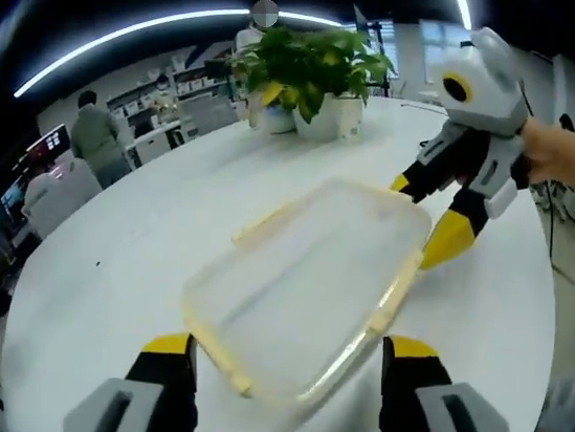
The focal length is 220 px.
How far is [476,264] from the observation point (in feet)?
0.570

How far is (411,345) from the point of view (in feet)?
0.262

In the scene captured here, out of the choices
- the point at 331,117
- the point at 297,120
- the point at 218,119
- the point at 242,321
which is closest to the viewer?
the point at 242,321

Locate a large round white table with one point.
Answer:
(116,258)

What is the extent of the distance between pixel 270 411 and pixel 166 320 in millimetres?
140

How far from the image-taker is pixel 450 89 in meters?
0.125

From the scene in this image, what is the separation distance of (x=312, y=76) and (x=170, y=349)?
52.3 centimetres

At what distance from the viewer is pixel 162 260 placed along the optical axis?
0.263 meters

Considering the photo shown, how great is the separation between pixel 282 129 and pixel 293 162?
271mm

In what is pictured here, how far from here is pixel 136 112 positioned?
12.054 feet

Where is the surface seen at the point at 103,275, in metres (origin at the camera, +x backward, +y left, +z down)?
(-0.256, 0.301, 0.087)

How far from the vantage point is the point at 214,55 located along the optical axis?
14.229ft

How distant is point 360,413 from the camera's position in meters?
0.098

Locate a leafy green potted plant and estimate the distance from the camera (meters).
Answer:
(309, 63), 0.405 meters

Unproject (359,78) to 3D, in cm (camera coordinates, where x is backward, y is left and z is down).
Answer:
(-44.4, -17.2, -34.0)

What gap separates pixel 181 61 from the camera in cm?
396.6

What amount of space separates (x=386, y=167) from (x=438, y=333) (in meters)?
0.320

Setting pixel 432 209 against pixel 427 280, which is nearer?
pixel 427 280

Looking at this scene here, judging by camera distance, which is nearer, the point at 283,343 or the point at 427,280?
the point at 283,343
